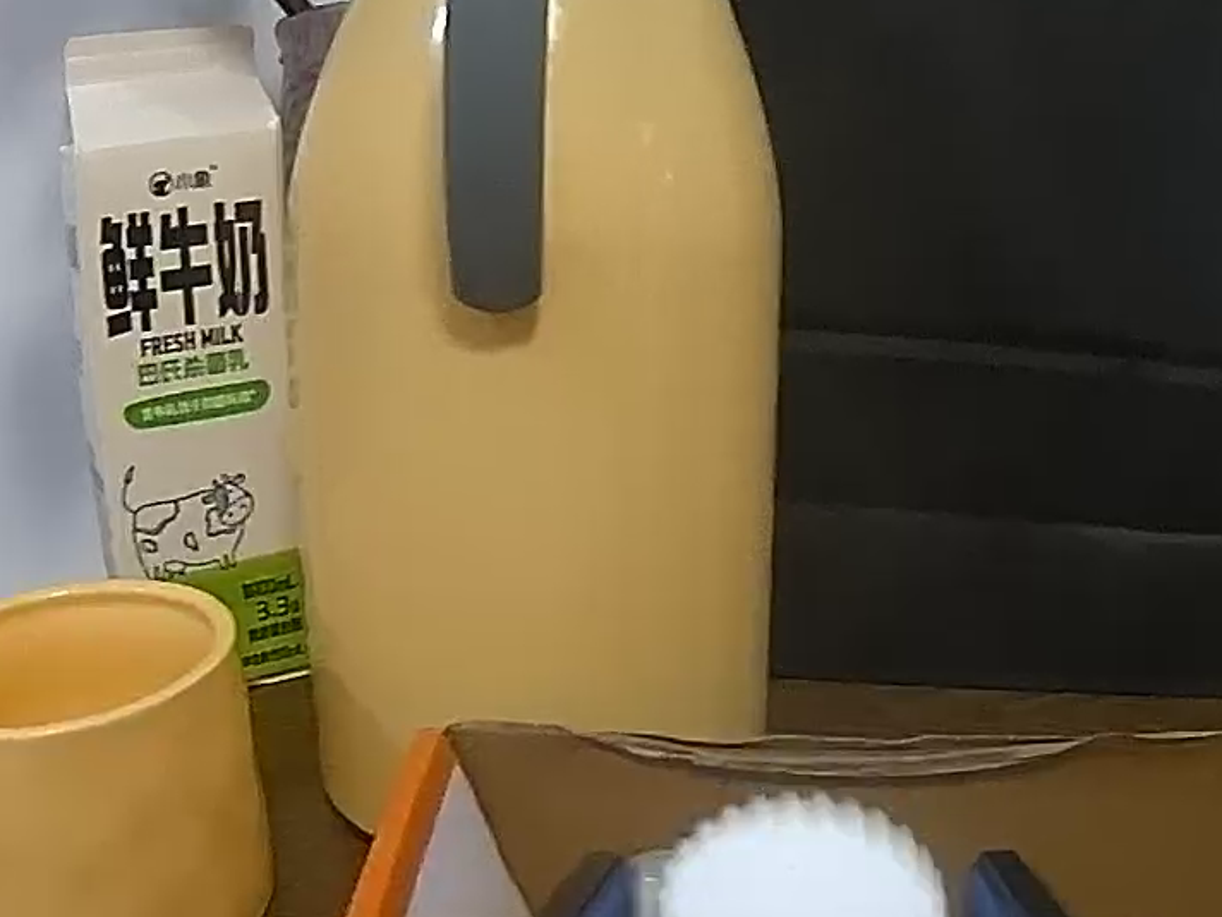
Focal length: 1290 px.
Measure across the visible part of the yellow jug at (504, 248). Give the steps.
True size ≈ 12.7 cm
Endpoints: (292, 248), (780, 248)
Apparent size = 780 - 292 = 488 px
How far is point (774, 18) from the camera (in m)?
0.415
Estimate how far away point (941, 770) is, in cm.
28.6
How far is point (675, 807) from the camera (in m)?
0.283
